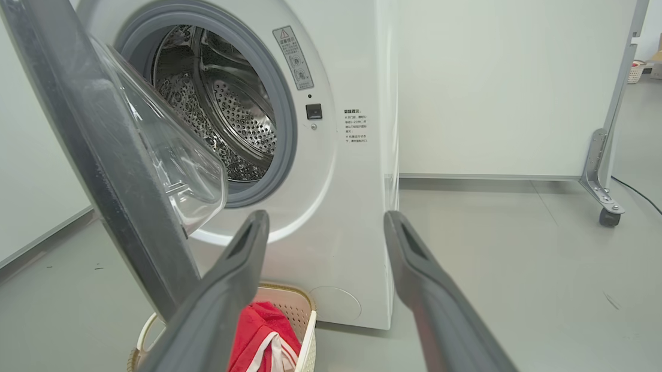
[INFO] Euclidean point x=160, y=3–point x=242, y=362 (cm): 54.0
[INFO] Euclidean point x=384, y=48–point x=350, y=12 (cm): 6.4
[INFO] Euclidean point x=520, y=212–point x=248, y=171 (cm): 86.8
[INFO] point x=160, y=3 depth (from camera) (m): 0.371
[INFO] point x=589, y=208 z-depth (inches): 35.9
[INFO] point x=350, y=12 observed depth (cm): 34.9
